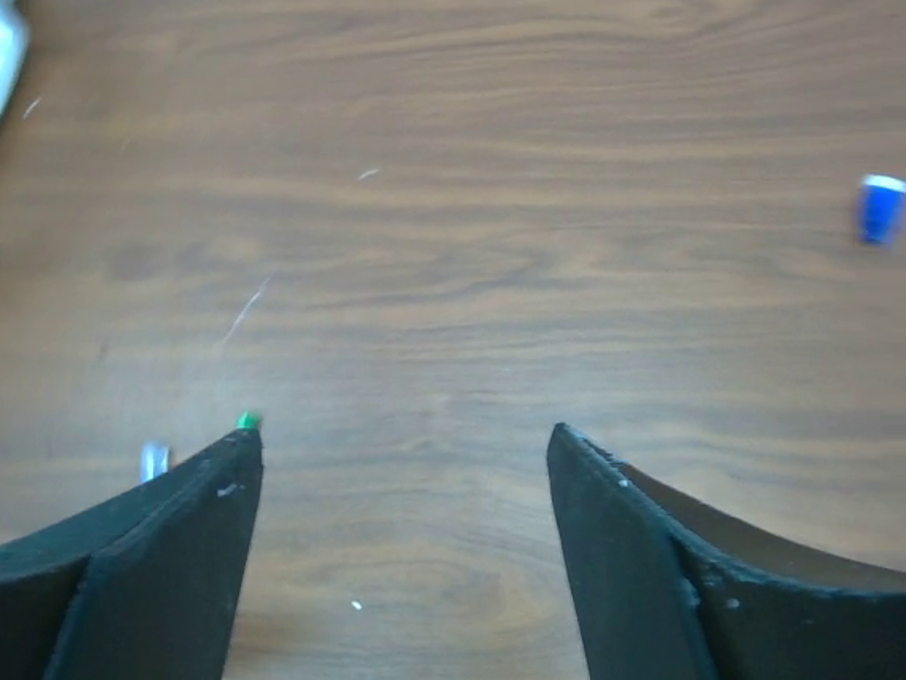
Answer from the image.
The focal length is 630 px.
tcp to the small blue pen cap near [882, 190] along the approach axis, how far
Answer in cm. roughly 23.0cm
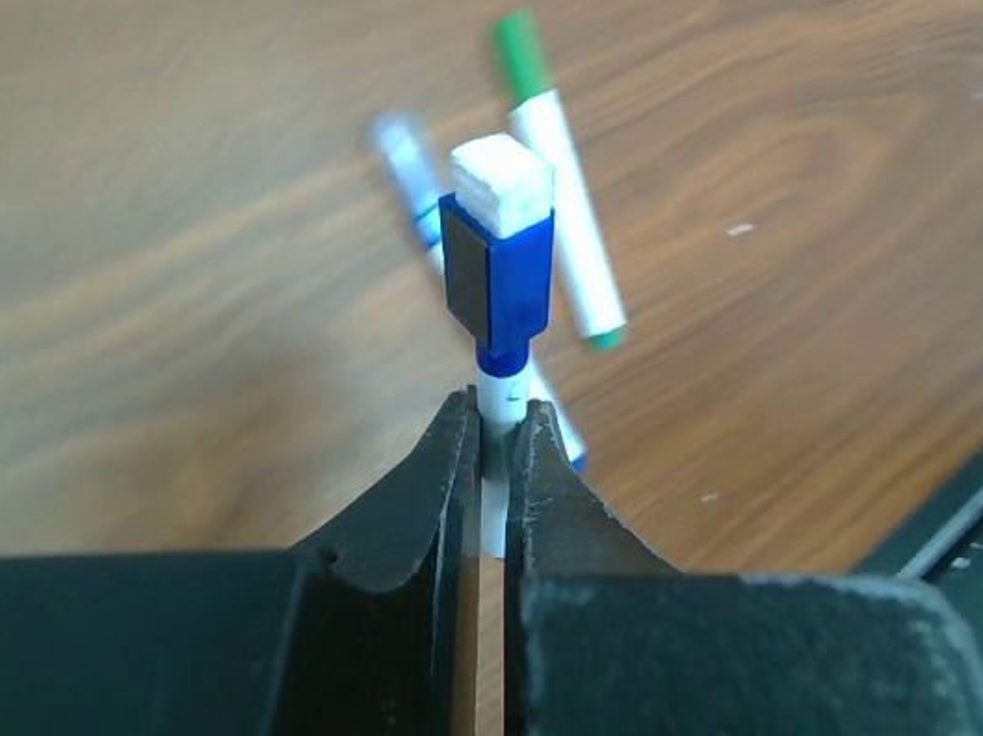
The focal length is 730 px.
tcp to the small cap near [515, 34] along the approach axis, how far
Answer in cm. roughly 15.8cm
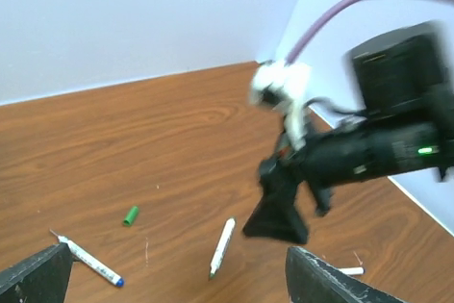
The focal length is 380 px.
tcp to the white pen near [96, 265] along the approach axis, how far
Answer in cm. roughly 17.0cm
